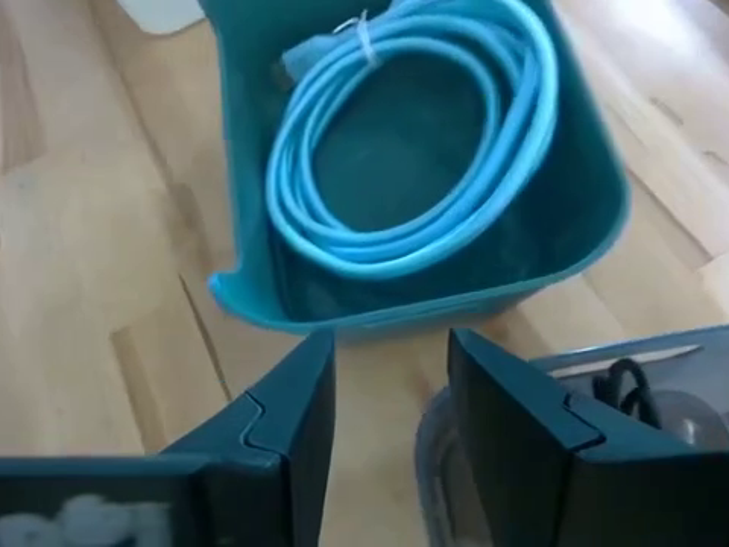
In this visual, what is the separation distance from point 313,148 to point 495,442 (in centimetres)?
20.7

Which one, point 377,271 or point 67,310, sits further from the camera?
point 67,310

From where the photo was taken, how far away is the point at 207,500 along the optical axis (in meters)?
0.04

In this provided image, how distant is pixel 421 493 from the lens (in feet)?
0.68

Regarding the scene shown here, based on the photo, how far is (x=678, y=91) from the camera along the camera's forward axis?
264 millimetres

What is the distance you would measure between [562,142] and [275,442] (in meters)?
0.17

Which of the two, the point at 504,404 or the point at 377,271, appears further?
the point at 377,271

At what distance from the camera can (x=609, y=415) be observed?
7.0cm

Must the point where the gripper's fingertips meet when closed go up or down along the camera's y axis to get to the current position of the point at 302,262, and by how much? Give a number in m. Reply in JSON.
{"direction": "up", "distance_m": 0.024}

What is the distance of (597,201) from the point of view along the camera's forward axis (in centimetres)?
17.3

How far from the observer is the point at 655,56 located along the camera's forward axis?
10.75 inches

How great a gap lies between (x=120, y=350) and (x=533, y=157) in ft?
0.69

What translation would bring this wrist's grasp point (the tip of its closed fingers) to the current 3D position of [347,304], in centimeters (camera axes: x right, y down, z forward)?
(-1.7, -0.3, 12.7)

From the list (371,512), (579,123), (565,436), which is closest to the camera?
(565,436)

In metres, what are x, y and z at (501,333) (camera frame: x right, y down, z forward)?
(0.063, 0.028, 0.228)

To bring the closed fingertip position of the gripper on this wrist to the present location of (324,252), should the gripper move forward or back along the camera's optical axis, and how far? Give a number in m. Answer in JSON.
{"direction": "forward", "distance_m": 0.101}

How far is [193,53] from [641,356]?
298 mm

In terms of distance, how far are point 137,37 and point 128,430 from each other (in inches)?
9.80

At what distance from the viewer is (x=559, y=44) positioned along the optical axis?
0.19 meters

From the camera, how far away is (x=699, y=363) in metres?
0.16

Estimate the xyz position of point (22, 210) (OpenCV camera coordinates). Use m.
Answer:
(-0.198, -0.036, 0.278)

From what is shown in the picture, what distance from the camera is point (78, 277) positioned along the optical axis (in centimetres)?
26.0

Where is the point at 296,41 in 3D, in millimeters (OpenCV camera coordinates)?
(-38, -131, 276)

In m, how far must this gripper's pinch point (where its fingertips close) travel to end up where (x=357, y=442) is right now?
0.12

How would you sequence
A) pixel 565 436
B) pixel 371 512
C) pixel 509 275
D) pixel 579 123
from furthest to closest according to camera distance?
pixel 509 275, pixel 371 512, pixel 579 123, pixel 565 436

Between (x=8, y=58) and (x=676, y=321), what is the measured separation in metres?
0.43
